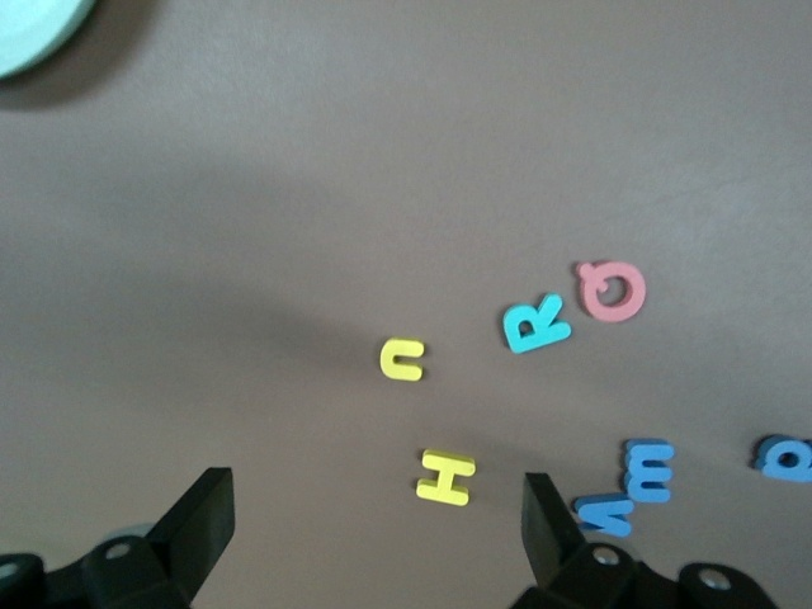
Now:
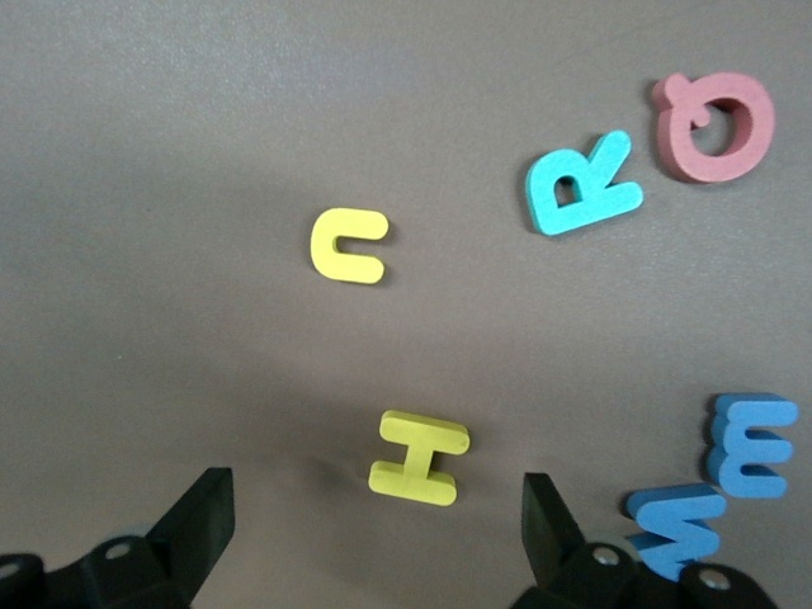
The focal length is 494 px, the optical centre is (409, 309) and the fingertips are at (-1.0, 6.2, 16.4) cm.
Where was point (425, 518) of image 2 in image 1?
[449, 513]
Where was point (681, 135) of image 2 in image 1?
[591, 297]
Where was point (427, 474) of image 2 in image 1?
[451, 487]
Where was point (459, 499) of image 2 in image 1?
[470, 501]
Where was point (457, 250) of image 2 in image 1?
[464, 361]
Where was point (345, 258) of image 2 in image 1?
[400, 367]
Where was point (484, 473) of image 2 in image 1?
[485, 486]
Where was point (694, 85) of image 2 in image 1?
[597, 269]
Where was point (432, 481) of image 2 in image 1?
[454, 491]
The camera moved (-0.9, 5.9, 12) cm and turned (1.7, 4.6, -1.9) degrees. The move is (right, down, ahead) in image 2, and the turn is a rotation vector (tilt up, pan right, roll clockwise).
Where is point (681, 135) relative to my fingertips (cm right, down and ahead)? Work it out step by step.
Same point in image 1: (591, 297)
Lens distortion: small
Without the rotation = (591, 297) rotated by (-1.7, -4.6, 1.9) degrees = (547, 317)
Disparity in y = 317 - 135 = 182 px
Pixels from centre = 317 - 309 = 8 px
Depth = (focal length * move down - pixels from centre * move ahead) / disparity = (494 * 5.9 - 8 * 12) / 182 = (2914.6 - 96) / 182 = 2818.6 / 182 = 15.5 cm
Right of the camera = (x - centre x) * depth / focal length = (681 - 409) * 15.5 / 494 = 8.5 cm
Down from the camera = (y - centre y) * depth / focal length = (135 - 309) * 15.5 / 494 = -5.5 cm
From the fingertips = (right, down, depth) - fingertips = (8.5, -5.5, 15.5) - (-1.0, 6.2, 16.4) = (9.5, -11.7, -0.9) cm
Would the fingertips close on that exact spot? no
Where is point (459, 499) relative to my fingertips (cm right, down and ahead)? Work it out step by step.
Same point in image 1: (470, 501)
Lens distortion: small
Without the rotation = (470, 501) rotated by (-1.7, -4.6, 1.9) degrees = (424, 518)
Disparity in x = 424 - 459 = -35 px
Pixels from centre = 424 - 409 = 15 px
Depth = (focal length * move right - pixels from centre * move ahead) / disparity = (494 * (-0.9) - 15 * 12) / (-35) = (-444.6 - 180) / (-35) = -624.6 / (-35) = 17.8 cm
Right of the camera = (x - centre x) * depth / focal length = (459 - 409) * 17.8 / 494 = 1.8 cm
Down from the camera = (y - centre y) * depth / focal length = (499 - 309) * 17.8 / 494 = 6.8 cm
From the fingertips = (right, down, depth) - fingertips = (1.8, 6.8, 17.8) - (-1.0, 6.2, 16.4) = (2.8, 0.6, 1.4) cm
Would the fingertips close on that exact spot? maybe
